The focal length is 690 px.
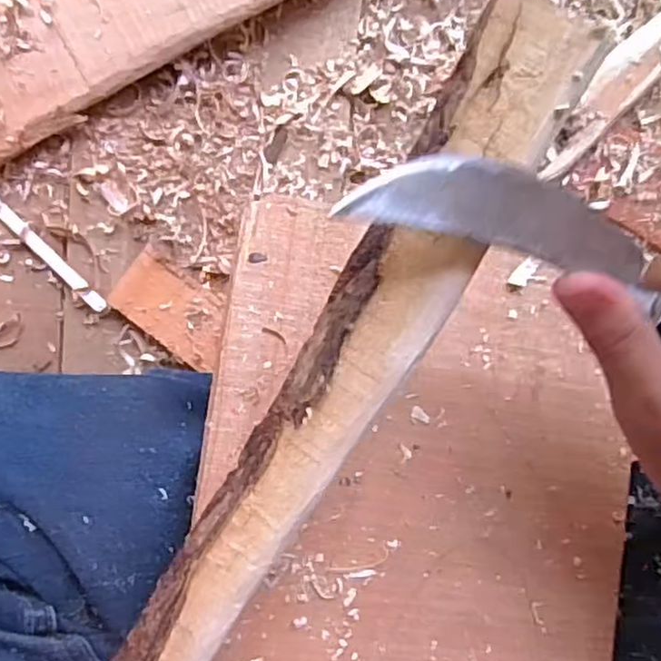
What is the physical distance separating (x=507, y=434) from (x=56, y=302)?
30.3cm

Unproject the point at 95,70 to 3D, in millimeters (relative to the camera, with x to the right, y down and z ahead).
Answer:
(-143, -152, 423)

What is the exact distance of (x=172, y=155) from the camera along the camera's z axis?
0.455m

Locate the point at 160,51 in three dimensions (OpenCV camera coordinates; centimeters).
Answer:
(-10.5, -16.4, 42.8)

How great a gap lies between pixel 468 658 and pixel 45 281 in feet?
1.124

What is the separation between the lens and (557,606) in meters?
0.311

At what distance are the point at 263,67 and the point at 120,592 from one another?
336 millimetres

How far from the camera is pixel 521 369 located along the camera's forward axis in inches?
12.67

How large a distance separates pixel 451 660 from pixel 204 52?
0.380m

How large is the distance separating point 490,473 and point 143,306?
0.815 ft

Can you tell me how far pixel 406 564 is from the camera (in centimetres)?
29.7

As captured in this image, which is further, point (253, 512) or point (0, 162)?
point (0, 162)

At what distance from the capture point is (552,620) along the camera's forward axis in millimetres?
310

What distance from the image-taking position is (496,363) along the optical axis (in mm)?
319

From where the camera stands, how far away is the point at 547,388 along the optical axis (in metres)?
0.323

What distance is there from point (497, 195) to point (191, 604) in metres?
0.167

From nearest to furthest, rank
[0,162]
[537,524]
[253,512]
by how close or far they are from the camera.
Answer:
1. [253,512]
2. [537,524]
3. [0,162]

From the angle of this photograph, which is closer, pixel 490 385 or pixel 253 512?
pixel 253 512

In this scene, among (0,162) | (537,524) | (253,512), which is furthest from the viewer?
(0,162)

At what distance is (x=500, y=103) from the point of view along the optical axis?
0.687 feet

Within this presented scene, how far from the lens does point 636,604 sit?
0.327m

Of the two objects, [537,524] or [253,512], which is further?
[537,524]

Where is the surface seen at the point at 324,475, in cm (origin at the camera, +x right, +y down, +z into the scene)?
(-0.3, 4.9, 22.2)
